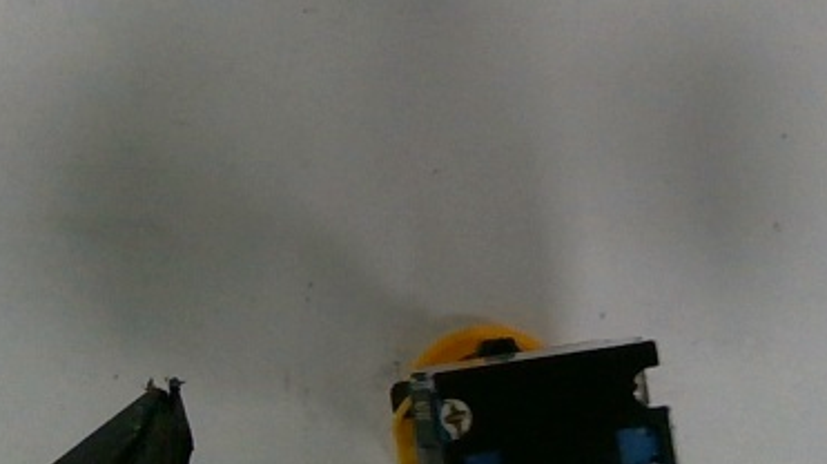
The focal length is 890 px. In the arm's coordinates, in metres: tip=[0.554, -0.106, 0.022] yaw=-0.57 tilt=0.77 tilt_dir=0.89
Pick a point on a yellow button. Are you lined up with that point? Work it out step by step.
Yellow button: at (542, 462)
Where the gripper would land if it went straight down: (501, 400)
Offset right in the image ~ 0.005 m
Offset up in the image ~ -0.008 m
Image right, in the arm's axes = (cos(yaw), sin(yaw)) = (cos(-0.57), sin(-0.57)) = (0.842, -0.540)
Image up, in the arm's axes = (-sin(yaw), cos(yaw)) = (0.540, 0.842)
Move = offset right * image right + offset up * image up = 0.005 * (0.842, -0.540) + (-0.008) * (0.540, 0.842) = (0.000, -0.009) m
Goal = tip + move = (0.554, -0.106) + (0.000, -0.009) = (0.554, -0.115) m
Length of the move = sqrt(0.000**2 + (-0.009)**2) = 0.009 m
Lined up (within 0.02 m)? 0.009 < 0.02, so yes
